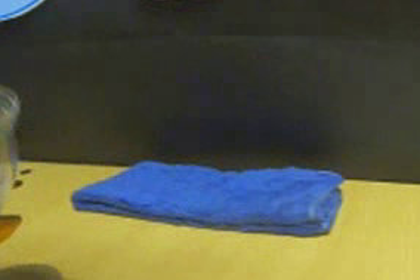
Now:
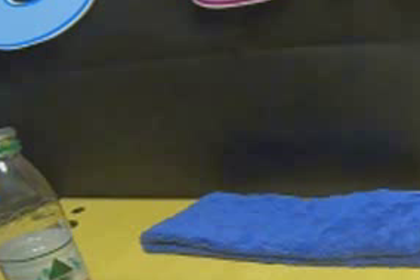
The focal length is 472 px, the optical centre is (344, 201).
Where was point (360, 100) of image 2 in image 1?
[276, 86]
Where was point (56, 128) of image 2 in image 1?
[16, 95]
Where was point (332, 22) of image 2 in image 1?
[260, 15]
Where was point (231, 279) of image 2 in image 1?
[142, 235]
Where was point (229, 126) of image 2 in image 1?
[163, 103]
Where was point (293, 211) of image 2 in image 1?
[208, 182]
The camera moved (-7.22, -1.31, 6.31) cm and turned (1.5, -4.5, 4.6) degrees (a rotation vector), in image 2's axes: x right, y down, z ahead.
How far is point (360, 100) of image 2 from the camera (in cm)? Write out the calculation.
Same point in image 1: (276, 86)
Lens distortion: too large to triangulate
Depth ~ 54.5 cm
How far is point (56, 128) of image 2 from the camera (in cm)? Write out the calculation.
Same point in image 1: (16, 95)
Lens distortion: too large to triangulate
Depth ~ 62.4 cm
